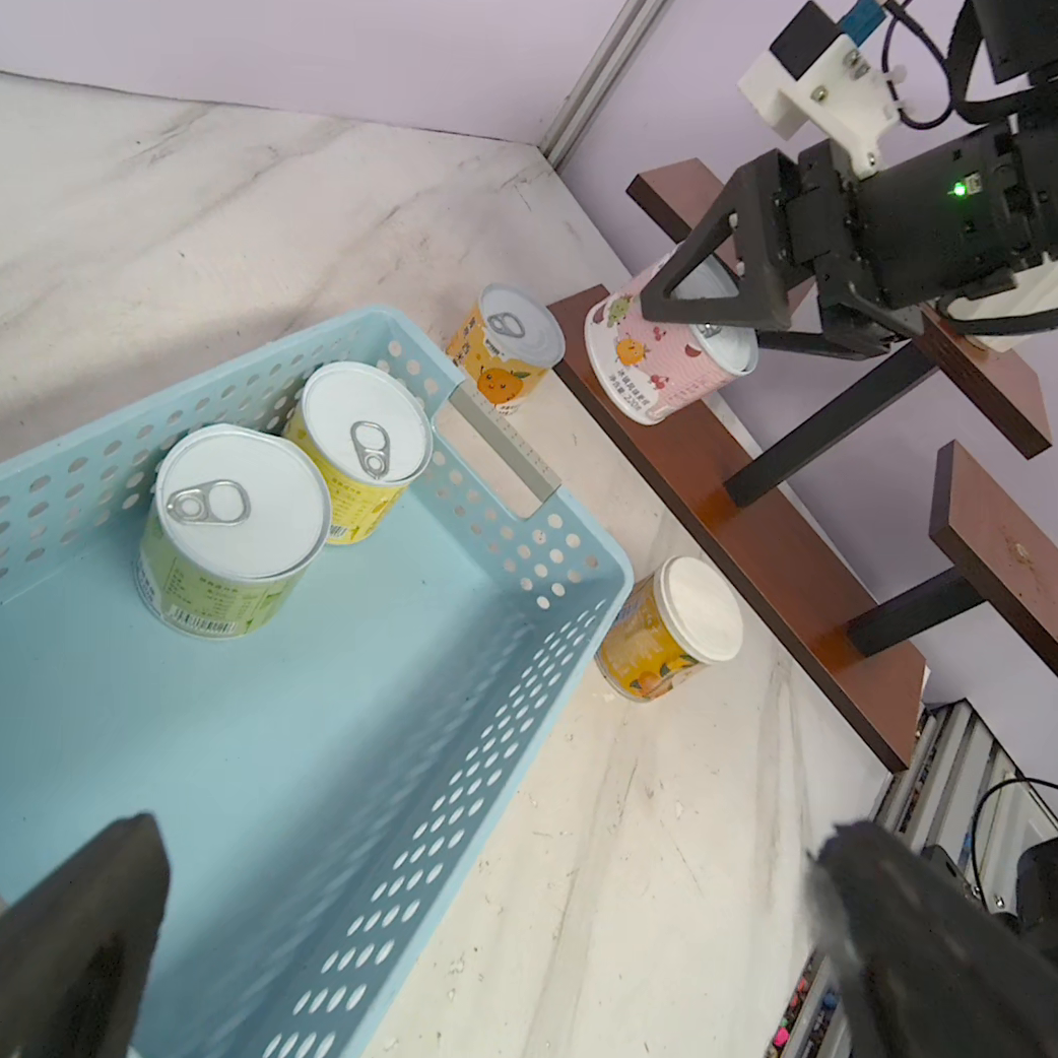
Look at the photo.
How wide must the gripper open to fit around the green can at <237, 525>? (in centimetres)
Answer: around 6.8 centimetres
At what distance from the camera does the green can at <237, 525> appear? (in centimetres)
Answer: around 29.5 centimetres
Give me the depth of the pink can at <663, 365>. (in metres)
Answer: around 0.359 metres
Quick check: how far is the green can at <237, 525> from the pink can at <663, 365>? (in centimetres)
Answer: around 22.2 centimetres
